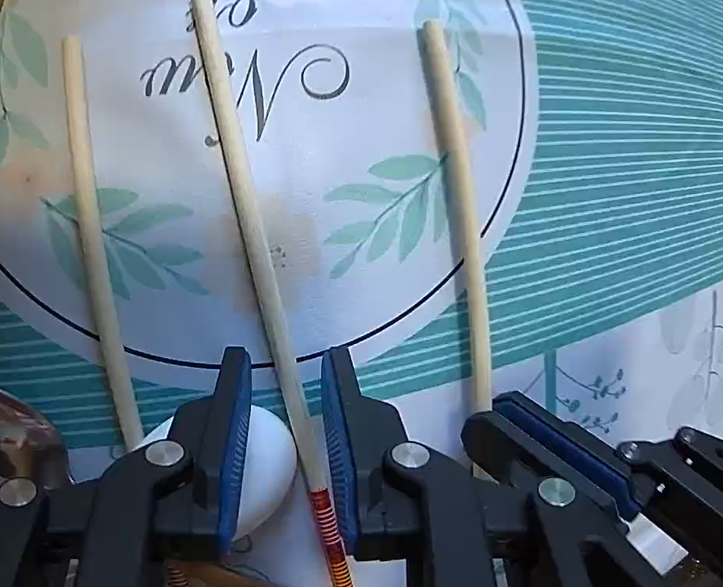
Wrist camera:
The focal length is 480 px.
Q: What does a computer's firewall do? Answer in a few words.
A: Filters network traffic
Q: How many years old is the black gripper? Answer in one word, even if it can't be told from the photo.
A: Unknown
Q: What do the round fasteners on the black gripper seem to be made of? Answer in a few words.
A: Silvery metal
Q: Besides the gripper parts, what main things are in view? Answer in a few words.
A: Pale sticks, rounded white object, patterned table covering
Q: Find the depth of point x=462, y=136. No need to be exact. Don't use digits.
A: One hundred forty-eight millimetres.
